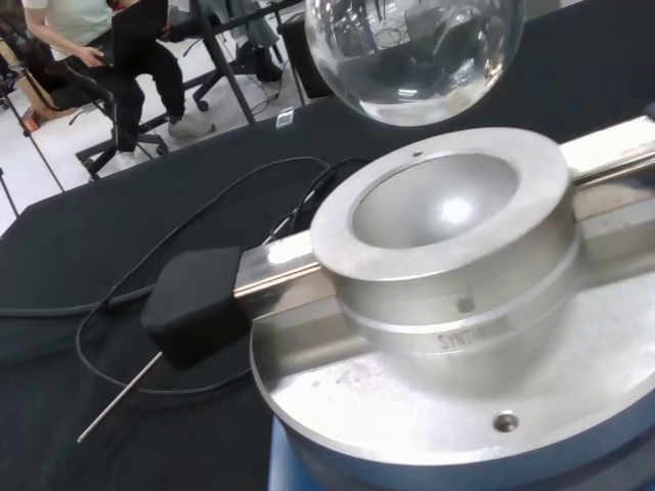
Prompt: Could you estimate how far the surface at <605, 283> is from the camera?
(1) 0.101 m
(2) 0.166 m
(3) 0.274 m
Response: 2

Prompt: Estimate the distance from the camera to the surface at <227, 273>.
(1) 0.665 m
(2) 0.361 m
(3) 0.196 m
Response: 3

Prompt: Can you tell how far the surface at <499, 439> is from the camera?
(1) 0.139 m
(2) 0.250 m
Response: 1

